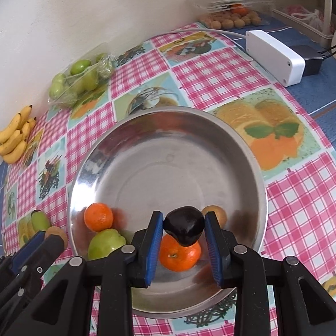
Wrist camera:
Please report the distance between the lens and the dark plum located at (184, 225). Reply in plain English.
=> It's roughly 11.5 centimeters from the lens.
Judging by the image, how wide do you think the dark plum located at (184, 225) is? Reply in plain English.
=> About 2.7 centimeters across.
